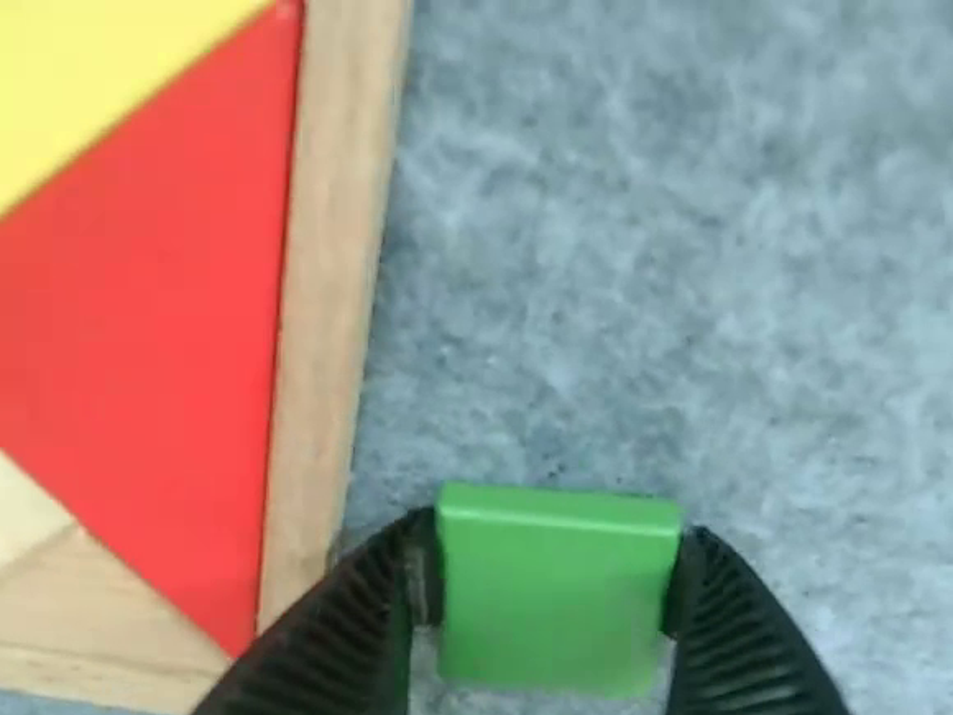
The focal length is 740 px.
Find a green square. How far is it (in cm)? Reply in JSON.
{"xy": [556, 574], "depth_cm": 10.7}
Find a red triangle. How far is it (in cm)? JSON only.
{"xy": [140, 263], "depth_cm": 8.9}
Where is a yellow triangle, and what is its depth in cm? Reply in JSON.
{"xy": [82, 61], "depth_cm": 7.9}
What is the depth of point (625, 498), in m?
0.109
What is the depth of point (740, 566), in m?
0.103
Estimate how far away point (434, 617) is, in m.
0.108
